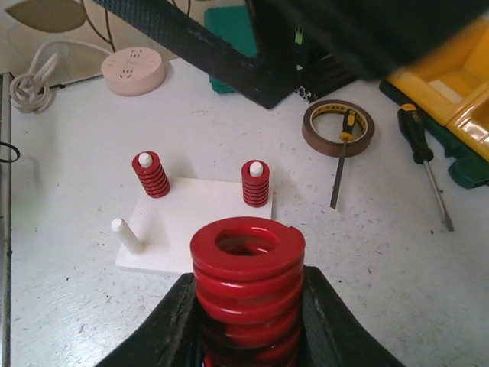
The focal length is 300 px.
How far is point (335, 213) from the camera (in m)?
0.352
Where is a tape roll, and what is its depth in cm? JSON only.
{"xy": [326, 147], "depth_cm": 39.4}
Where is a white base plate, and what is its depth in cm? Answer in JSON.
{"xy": [165, 223], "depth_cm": 33.3}
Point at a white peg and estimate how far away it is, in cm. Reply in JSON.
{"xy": [119, 227], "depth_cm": 26.2}
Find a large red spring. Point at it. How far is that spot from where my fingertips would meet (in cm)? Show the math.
Where the fingertips would meet: pixel (245, 284), depth ~ 9.6 cm
Large red spring: pixel (248, 259), depth ~ 7.6 cm
Forward = object depth - fingertip depth = 7.6 - 9.6 = -2.0 cm
Right of the fingertips ~ 0.1 cm
Down from the fingertips ~ -1.3 cm
Distance = sqrt(forward**2 + right**2 + down**2) = sqrt((-2.0)**2 + 0.1**2 + (-1.3)**2) = 2.4 cm
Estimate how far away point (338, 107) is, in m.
0.439
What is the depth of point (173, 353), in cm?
6.0
